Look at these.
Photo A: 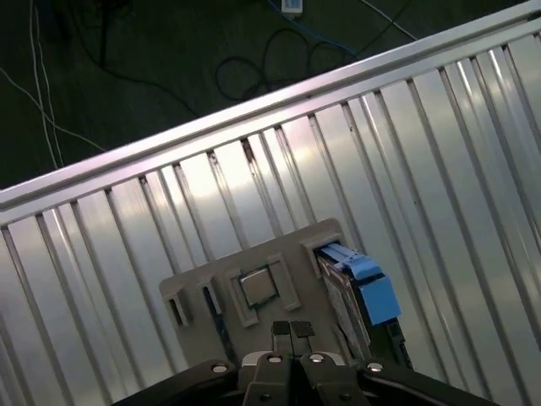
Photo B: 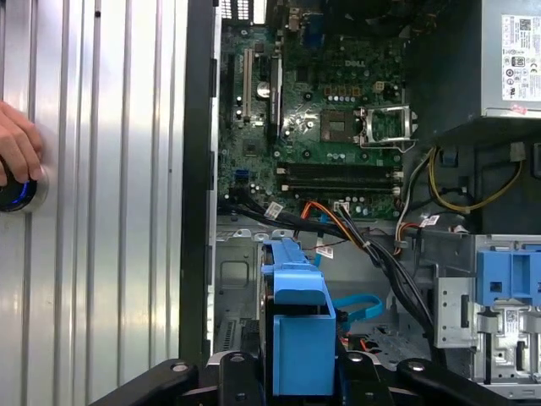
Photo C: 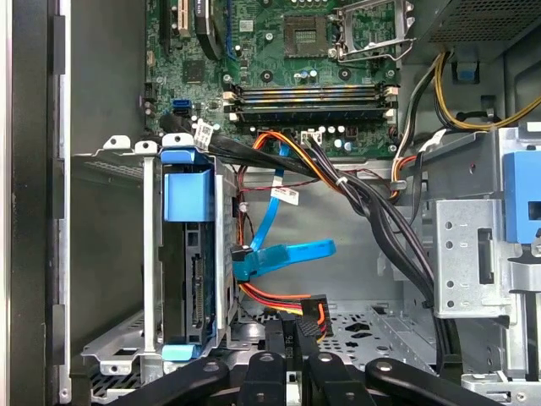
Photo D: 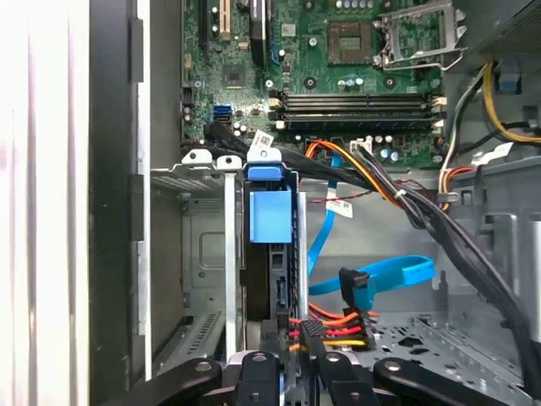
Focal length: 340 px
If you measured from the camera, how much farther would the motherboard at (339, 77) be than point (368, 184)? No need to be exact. About 5 cm.
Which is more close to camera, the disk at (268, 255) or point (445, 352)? The disk at (268, 255).
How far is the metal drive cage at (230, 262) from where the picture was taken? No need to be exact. About 17 cm.
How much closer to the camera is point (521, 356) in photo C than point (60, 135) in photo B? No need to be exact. 26 cm.
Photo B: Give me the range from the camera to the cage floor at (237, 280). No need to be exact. About 44 cm.
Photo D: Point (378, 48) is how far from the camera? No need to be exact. About 32 cm.
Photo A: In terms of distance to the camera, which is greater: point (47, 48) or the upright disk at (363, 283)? Point (47, 48).
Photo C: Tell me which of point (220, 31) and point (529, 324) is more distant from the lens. Point (220, 31).
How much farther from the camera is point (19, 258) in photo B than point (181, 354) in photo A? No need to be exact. 6 cm.
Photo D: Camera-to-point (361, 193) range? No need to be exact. About 27 cm.
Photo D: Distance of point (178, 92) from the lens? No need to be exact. About 30 cm.
